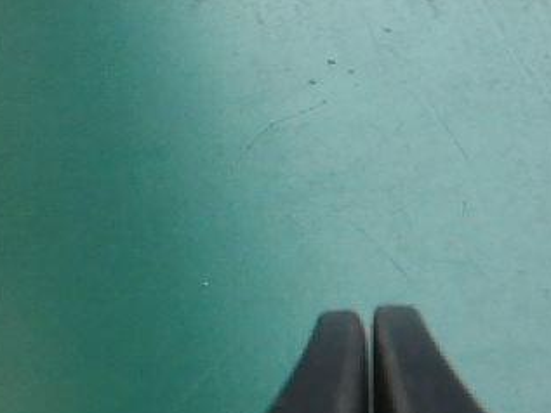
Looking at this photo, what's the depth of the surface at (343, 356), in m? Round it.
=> Close to 0.10 metres.
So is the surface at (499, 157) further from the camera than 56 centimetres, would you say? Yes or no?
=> no
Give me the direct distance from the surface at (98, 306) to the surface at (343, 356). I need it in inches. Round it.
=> ~8 inches
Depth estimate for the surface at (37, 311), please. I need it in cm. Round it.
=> Depth: 31 centimetres.
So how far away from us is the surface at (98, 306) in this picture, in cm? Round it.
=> The depth is 30 centimetres.
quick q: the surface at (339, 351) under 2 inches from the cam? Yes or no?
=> no
